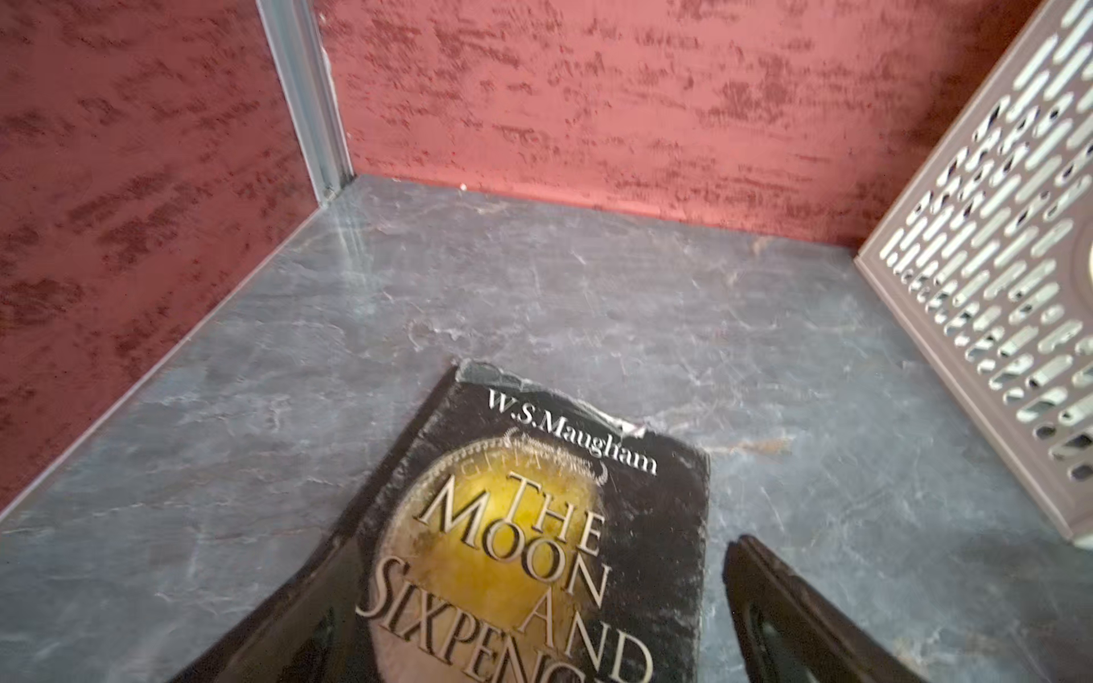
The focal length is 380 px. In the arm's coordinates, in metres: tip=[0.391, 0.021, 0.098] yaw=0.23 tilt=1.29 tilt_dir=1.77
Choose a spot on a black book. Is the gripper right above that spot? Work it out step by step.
Black book: pixel (533, 533)
Going straight down, the gripper lands at: (523, 628)
Offset right in the image ≈ 0.003 m
Offset up in the image ≈ 0.032 m
Image right, in the arm's axes = (cos(yaw), sin(yaw)) = (cos(0.23), sin(0.23)) = (0.974, 0.228)
Image up, in the arm's axes = (-sin(yaw), cos(yaw)) = (-0.228, 0.974)
Move = offset right × image right + offset up × image up = 0.003 × (0.974, 0.228) + 0.032 × (-0.228, 0.974) = (-0.004, 0.032) m
New position = tip + move = (0.391, 0.021) + (-0.004, 0.032) = (0.387, 0.053) m
Length of the move = √((-0.004)² + 0.032²) = 0.032 m
Lined up (within 0.02 m)? 0.032 ≥ 0.02, so no
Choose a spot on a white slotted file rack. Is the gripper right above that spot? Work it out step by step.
White slotted file rack: pixel (976, 295)
Going straight down, the gripper lands at: (523, 628)
Offset right in the image ≈ 0.310 m
Offset up in the image ≈ 0.180 m
Image right, in the arm's axes = (cos(yaw), sin(yaw)) = (cos(0.23), sin(0.23)) = (0.974, 0.228)
Image up, in the arm's axes = (-sin(yaw), cos(yaw)) = (-0.228, 0.974)
Move = offset right × image right + offset up × image up = 0.310 × (0.974, 0.228) + 0.180 × (-0.228, 0.974) = (0.261, 0.246) m
New position = tip + move = (0.391, 0.021) + (0.261, 0.246) = (0.652, 0.267) m
Length of the move = √(0.261² + 0.246²) = 0.359 m
Lined up (within 0.02 m)? 0.359 ≥ 0.02, so no
